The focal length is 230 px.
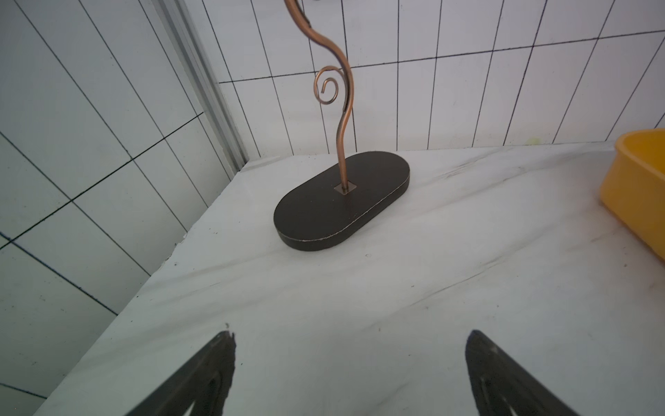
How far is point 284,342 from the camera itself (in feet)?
0.674

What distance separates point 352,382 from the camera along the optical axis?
0.179 meters

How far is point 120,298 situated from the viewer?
291 mm

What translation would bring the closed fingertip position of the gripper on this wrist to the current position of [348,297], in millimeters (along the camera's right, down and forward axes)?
(4, 30, 133)

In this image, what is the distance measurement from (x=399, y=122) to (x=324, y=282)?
0.299m

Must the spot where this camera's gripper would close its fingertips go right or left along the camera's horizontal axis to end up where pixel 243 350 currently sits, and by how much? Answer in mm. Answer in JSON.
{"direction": "left", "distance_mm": 89}

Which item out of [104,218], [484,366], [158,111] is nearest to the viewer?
[484,366]

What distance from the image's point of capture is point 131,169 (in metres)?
0.311

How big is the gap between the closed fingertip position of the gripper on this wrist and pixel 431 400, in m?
0.121

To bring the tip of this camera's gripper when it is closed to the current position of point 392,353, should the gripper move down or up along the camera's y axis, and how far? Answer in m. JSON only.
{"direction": "down", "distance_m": 0.059}

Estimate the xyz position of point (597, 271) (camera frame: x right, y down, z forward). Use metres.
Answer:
(0.235, 0.055, 0.217)

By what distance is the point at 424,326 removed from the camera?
7.93 inches

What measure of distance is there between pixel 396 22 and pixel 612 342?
1.309 ft

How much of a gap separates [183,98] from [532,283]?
53.0 cm

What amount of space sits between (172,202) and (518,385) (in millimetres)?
443

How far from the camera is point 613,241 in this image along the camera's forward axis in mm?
236

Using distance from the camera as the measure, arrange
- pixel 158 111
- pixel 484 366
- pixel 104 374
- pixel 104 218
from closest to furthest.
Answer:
pixel 484 366 → pixel 104 374 → pixel 104 218 → pixel 158 111

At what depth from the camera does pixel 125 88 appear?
306 mm

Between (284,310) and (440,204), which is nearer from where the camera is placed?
(284,310)

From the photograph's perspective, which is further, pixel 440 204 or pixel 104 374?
pixel 440 204

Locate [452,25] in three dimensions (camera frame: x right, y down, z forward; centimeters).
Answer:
(15.0, -23.8, 32.5)

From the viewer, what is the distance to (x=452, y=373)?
17.6cm

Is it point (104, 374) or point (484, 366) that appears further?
point (104, 374)

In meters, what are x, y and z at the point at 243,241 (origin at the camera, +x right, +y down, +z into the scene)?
(-0.129, 0.039, 0.299)

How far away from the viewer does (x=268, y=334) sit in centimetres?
21.2

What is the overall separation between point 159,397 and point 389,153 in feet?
1.184

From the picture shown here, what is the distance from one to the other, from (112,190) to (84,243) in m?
0.064
